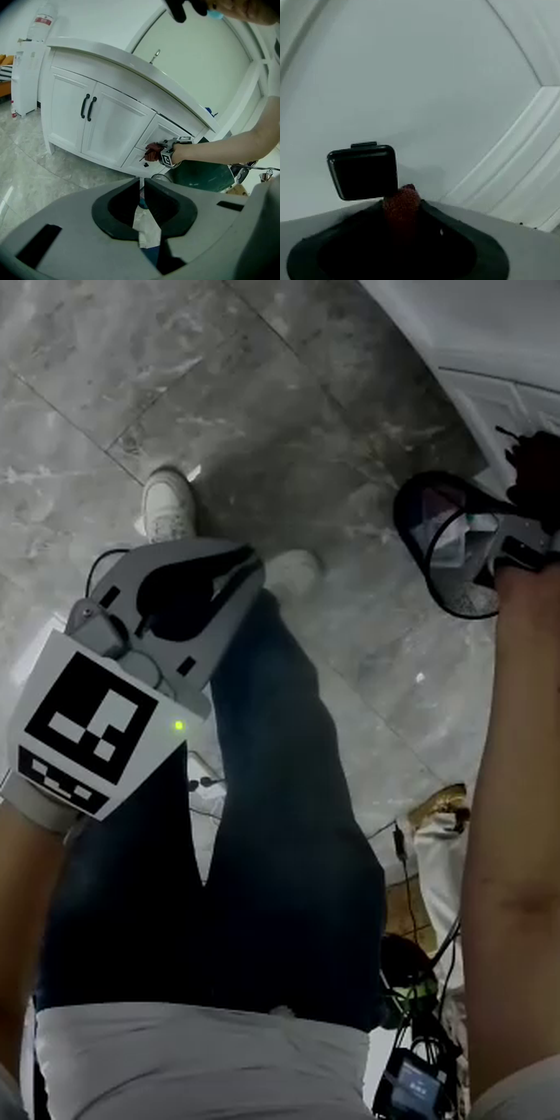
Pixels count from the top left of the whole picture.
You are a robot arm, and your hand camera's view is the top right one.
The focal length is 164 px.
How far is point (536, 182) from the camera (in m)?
0.096
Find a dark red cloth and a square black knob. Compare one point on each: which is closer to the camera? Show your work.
Dark red cloth: pixel (401, 204), depth ≈ 9.3 cm
Square black knob: pixel (362, 171), depth ≈ 7.1 cm
Compare the depths: 7.1 < 9.3
Closer: square black knob
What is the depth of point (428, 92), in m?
0.078
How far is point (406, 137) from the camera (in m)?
0.086
